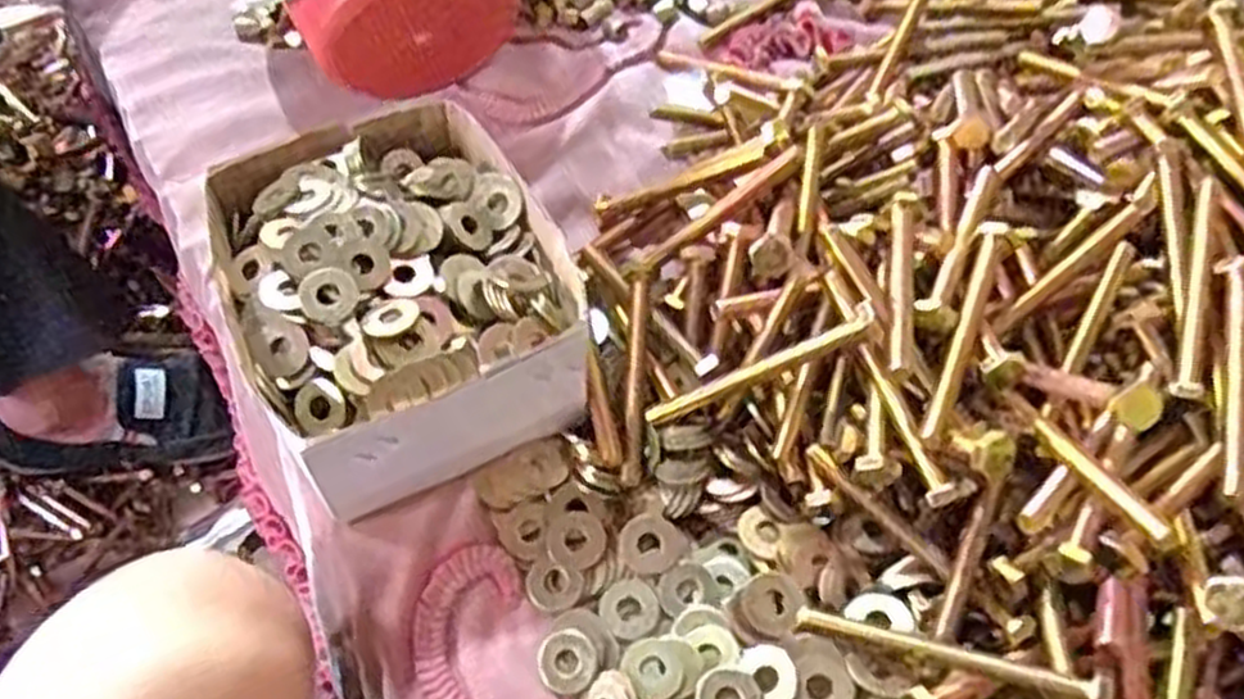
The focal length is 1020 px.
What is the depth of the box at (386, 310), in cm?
48.0
